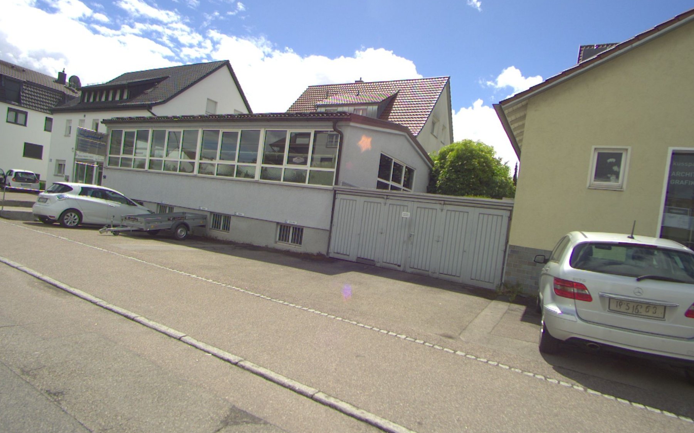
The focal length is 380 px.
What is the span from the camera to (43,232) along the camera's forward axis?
35.1 feet

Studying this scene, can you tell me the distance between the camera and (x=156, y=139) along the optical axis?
2098cm

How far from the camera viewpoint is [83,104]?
107ft

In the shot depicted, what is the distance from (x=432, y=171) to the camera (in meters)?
19.2

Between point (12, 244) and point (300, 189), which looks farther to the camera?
point (300, 189)

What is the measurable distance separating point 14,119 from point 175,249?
4408 centimetres

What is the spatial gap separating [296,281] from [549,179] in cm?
618

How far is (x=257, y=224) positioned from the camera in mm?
13797

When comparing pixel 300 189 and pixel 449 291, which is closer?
pixel 449 291

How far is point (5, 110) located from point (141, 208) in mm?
31909

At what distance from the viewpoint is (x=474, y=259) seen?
9671 millimetres

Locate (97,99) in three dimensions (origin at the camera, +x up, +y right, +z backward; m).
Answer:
(9.44, -20.93, -31.80)

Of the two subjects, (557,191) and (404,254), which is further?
(404,254)

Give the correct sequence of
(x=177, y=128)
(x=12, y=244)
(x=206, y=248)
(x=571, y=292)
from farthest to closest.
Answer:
(x=177, y=128) → (x=206, y=248) → (x=12, y=244) → (x=571, y=292)

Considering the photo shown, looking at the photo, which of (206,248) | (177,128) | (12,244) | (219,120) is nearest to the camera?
(12,244)

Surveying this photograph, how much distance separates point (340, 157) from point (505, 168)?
10.1 metres

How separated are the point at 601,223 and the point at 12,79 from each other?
1865 inches

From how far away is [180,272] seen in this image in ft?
24.2

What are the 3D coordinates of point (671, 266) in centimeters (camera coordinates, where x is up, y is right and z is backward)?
(-70, 473, -562)

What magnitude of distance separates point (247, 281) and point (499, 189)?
1393cm

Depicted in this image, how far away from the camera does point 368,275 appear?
382 inches

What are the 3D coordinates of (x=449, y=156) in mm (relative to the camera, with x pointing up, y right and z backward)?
(2779, 4909, -18477)

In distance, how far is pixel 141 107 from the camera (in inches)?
1029
